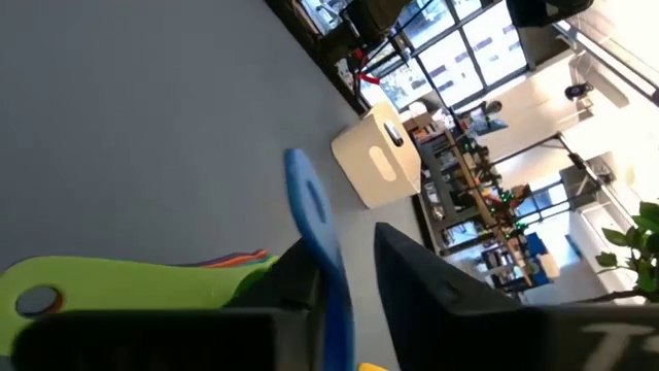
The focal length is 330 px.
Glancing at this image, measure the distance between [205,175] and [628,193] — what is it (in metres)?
5.136

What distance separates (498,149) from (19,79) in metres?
5.236

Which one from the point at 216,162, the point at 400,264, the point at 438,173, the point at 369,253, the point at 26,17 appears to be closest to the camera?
the point at 400,264

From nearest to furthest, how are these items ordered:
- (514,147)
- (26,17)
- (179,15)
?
(26,17) → (179,15) → (514,147)

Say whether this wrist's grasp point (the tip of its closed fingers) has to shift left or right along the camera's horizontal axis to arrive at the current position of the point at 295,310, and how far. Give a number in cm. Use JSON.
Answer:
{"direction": "left", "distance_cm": 1.7}

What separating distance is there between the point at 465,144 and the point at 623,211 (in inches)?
76.11

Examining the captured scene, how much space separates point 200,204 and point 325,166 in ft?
0.788

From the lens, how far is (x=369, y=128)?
0.476 m

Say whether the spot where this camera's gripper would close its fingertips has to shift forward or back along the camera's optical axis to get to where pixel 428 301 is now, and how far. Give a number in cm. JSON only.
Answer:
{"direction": "back", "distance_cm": 4.4}

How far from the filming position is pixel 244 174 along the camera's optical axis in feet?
0.987

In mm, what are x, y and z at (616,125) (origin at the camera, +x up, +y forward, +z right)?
(732, 3995, 3420)

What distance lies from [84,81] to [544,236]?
4960 mm

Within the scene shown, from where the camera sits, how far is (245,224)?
27.3cm

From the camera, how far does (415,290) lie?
0.235 feet

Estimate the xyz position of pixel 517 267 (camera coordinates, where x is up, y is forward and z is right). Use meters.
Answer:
(-0.939, 3.894, 2.171)

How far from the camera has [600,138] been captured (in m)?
4.181

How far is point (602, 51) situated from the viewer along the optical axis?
3.719 meters

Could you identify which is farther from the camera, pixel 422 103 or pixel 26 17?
pixel 422 103

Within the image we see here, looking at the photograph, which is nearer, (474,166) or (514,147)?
(474,166)

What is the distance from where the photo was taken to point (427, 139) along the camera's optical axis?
15.892ft

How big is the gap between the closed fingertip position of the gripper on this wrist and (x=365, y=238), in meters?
0.358

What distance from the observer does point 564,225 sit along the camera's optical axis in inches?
163.11

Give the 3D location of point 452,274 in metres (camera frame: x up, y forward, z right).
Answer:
(-0.019, 0.072, 0.026)

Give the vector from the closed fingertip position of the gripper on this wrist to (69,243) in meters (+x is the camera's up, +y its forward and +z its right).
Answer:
(-0.009, 0.053, -0.137)

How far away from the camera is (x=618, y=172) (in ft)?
13.146

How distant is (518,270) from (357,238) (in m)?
4.192

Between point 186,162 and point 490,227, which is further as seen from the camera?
point 490,227
